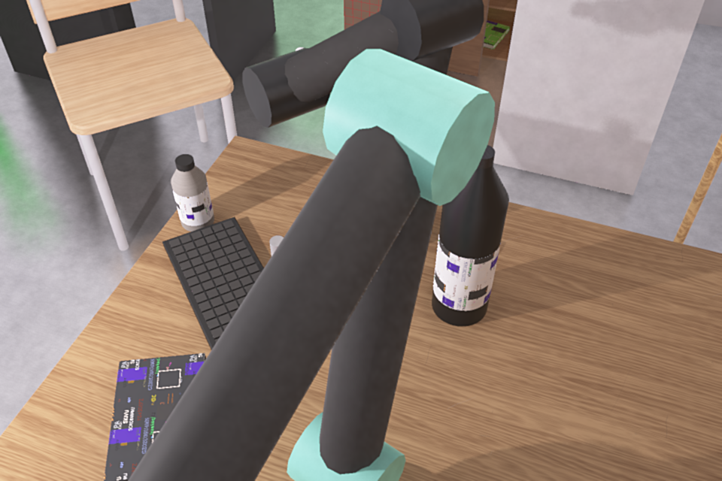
depth of the bottle seen at column 470, row 246
Answer: 99.9 centimetres
Camera-to-point column 242, row 258 range?
Answer: 120.5 centimetres
Please determine how far apart the bottle seen at column 470, row 246 and point column 242, row 258 are.
Answer: 40.1 centimetres
In terms of distance to the camera, which is greater: point column 313, row 447 or point column 436, row 130?
Answer: Point column 313, row 447
